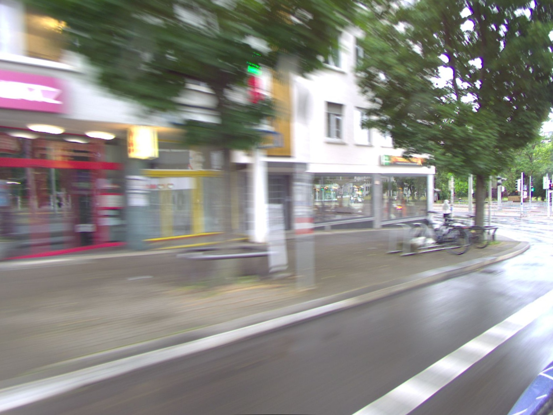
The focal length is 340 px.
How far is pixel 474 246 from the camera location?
35.7 ft

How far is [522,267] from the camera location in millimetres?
8201

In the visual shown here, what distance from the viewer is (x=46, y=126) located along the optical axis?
8062mm

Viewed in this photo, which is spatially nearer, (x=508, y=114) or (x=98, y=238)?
(x=98, y=238)

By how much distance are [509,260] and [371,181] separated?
838 centimetres

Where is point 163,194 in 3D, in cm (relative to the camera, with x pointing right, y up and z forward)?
(-361, 39, 1095)

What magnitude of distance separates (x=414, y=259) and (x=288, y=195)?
6.78m

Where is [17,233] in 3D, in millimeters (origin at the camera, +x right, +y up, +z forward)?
(-8150, -776, 10763)

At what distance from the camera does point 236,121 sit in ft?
15.7

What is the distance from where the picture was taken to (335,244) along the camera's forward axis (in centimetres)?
1049

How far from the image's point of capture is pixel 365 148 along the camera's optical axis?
16582 millimetres

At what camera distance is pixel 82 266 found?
22.1 ft

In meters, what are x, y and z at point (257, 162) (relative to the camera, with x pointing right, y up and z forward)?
(-0.59, 1.35, 10.66)

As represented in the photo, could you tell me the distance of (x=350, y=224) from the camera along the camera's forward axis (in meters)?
16.2

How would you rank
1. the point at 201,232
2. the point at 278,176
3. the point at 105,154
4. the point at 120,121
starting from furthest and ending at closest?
1. the point at 278,176
2. the point at 201,232
3. the point at 105,154
4. the point at 120,121

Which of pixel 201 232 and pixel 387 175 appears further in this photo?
pixel 387 175

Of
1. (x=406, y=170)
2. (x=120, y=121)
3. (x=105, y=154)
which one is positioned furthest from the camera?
(x=406, y=170)

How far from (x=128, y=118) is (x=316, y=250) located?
18.7ft

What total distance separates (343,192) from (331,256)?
17.3 metres

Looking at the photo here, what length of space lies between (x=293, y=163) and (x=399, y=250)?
15.6 feet

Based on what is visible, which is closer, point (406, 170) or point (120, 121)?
point (120, 121)

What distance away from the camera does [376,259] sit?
320 inches

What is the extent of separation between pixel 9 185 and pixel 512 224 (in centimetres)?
2739
